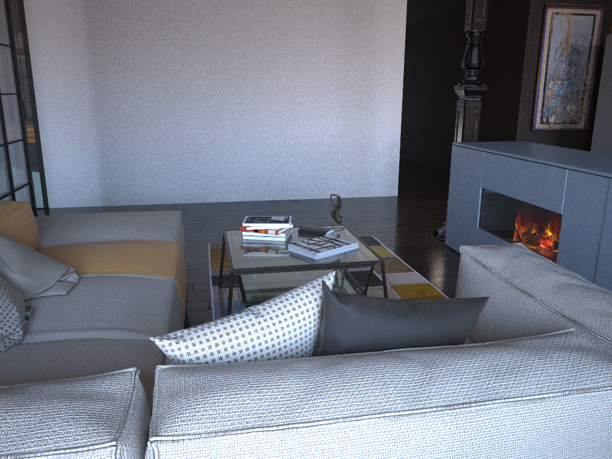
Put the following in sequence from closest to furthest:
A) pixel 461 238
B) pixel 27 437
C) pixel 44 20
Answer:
pixel 27 437, pixel 461 238, pixel 44 20

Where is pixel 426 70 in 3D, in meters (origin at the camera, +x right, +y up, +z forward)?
(2.05, 2.77, 9.01)

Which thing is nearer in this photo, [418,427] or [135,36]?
[418,427]

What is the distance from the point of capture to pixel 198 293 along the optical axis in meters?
3.30

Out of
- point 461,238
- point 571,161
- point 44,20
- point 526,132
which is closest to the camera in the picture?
point 571,161

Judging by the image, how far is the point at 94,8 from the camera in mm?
5300

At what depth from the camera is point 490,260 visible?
187cm

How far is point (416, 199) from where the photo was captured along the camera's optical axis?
20.3 ft

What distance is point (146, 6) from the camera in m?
5.39

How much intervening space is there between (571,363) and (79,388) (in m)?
1.01

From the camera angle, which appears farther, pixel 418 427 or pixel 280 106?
pixel 280 106

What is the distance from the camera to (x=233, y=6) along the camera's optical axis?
5.54 meters

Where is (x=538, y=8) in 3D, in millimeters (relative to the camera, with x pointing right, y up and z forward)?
(2707, 2614, 6178)

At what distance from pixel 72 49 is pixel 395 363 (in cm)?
538

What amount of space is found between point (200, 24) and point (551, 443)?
5.41 m

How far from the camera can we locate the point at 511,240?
3431 millimetres

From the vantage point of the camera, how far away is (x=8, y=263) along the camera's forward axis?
6.63ft

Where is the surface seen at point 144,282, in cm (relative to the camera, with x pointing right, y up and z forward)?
(-72, -22, 236)

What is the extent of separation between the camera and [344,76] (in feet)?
19.5

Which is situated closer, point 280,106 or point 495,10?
point 280,106

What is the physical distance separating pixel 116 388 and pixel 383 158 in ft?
18.1

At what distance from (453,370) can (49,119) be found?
5481 millimetres

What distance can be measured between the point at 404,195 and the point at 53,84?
4.06 m
